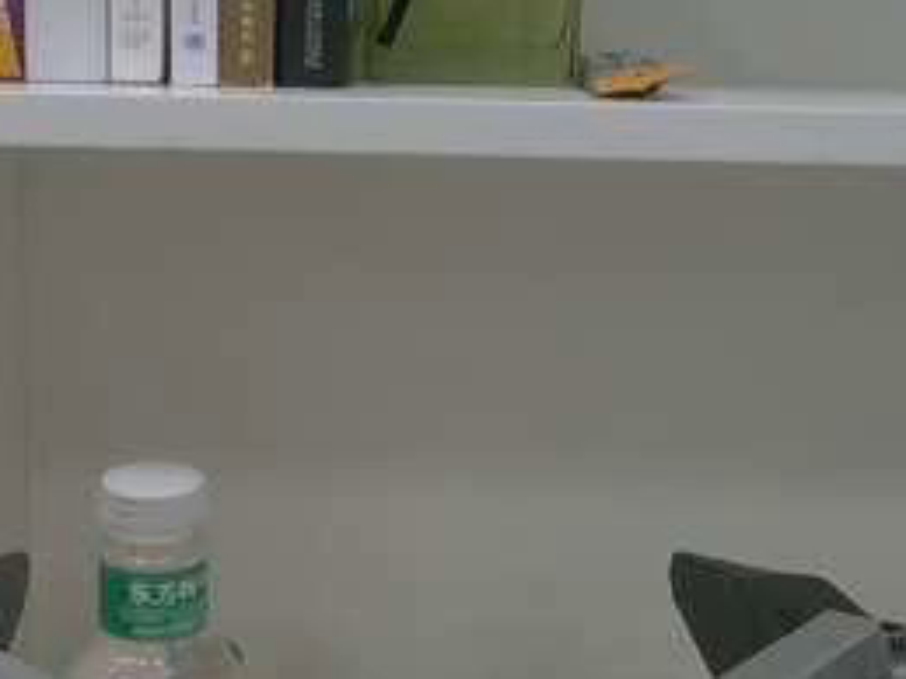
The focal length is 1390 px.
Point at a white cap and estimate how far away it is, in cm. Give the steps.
Position in the image: (148, 498)
Endpoints: (99, 504), (208, 504)
Span in the image = 208 - 99 = 109 px
Real span: about 3.9 cm
Depth = focal length * real span / span in the image = 1390 * 3.9 / 109 = 49.7 cm
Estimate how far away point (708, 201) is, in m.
0.690
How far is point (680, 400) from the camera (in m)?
0.708
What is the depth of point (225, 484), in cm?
72.3
